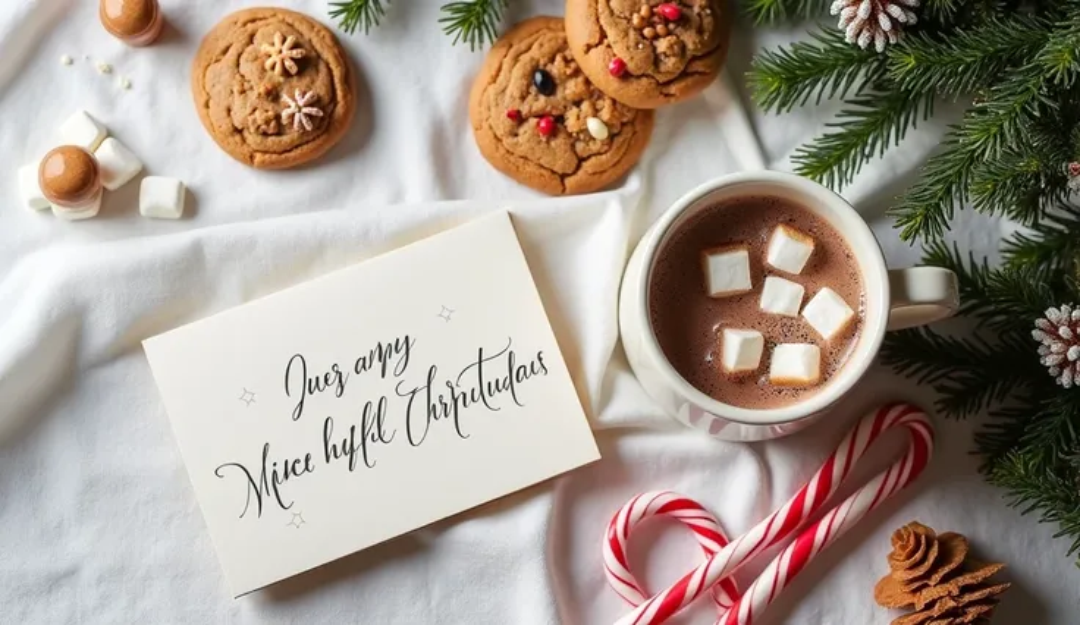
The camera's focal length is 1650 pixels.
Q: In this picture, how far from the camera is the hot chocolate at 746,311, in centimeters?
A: 67 centimeters
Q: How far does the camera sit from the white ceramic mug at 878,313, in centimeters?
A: 65 centimeters
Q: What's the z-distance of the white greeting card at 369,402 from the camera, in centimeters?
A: 71 centimeters
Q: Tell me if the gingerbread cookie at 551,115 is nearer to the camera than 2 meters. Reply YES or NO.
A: YES
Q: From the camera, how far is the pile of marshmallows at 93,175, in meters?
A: 0.70 meters
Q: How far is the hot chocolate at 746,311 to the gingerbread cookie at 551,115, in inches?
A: 5 inches
